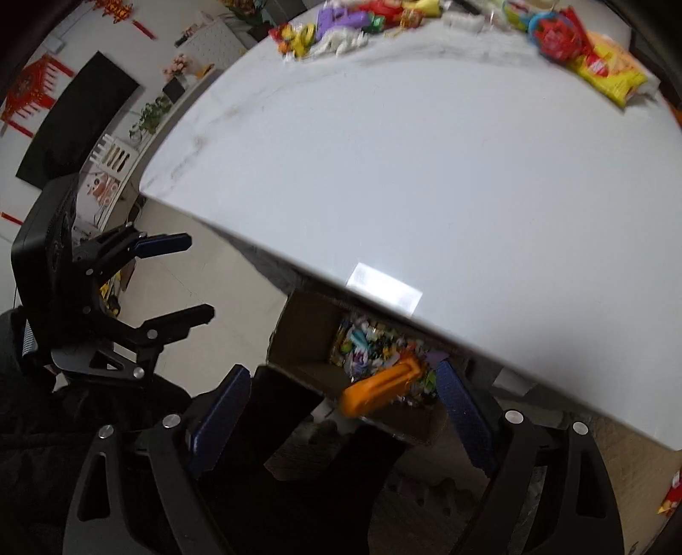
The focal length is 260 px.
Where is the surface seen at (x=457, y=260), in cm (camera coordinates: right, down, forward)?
(5.5, -1.7, 11.8)

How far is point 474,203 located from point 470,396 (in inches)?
3.79

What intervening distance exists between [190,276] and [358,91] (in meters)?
1.392

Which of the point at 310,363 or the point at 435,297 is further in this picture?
the point at 310,363

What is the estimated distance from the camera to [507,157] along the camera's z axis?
4.65 inches

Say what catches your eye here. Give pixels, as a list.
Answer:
- orange toy case (383, 384)

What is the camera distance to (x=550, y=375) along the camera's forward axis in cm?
8.9

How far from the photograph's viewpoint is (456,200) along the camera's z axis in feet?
0.408

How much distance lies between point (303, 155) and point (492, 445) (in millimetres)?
200

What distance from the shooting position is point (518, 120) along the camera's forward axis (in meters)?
0.120

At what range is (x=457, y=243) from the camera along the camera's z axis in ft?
0.392

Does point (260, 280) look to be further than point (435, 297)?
Yes

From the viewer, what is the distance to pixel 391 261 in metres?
0.129

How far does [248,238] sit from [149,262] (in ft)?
6.224

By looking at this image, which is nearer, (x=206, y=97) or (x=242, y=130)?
(x=242, y=130)

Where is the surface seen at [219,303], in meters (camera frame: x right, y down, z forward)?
(-0.580, 0.038, 1.131)

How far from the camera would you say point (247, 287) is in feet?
3.560

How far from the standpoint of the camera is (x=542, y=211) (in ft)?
0.346
